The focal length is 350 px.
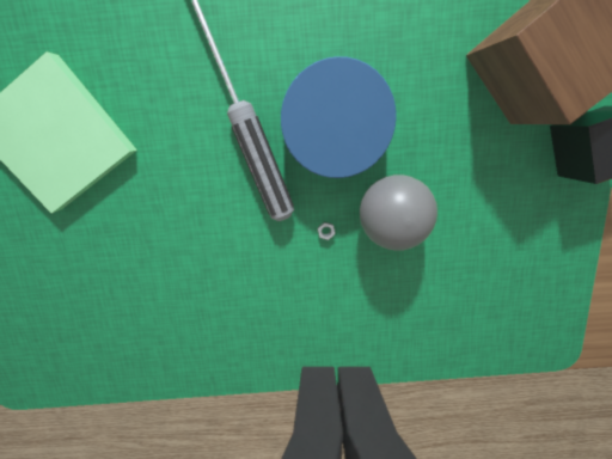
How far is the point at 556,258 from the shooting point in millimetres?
237

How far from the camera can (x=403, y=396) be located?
101.4cm

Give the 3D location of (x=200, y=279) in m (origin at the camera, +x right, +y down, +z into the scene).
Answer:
(-0.070, 0.033, 0.235)

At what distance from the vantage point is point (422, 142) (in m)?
0.213

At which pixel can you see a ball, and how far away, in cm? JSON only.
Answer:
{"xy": [398, 213], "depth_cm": 18.2}

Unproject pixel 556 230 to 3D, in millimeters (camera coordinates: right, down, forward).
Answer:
(163, 0, 231)

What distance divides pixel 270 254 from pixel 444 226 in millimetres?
113

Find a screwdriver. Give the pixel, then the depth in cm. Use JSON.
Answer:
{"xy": [252, 142], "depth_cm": 19.6}

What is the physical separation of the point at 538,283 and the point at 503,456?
1.160 m

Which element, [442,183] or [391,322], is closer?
[442,183]

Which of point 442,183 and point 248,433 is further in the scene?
point 248,433

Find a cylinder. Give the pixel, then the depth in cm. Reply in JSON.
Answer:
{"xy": [338, 117], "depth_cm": 18.2}

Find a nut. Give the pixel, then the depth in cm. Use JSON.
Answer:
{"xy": [325, 236], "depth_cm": 22.4}

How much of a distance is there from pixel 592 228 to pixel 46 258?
1.163ft

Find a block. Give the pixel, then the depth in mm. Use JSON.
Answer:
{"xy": [549, 60], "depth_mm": 156}

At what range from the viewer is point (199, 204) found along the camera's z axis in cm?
22.1

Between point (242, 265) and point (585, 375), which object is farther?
point (585, 375)

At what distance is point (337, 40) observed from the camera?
0.196 m

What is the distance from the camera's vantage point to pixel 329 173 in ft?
0.625

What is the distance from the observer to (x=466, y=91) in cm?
20.5

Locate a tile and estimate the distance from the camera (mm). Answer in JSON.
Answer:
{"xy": [56, 134], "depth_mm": 198}

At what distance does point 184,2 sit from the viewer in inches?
7.45

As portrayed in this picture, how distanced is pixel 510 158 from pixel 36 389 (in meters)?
0.360
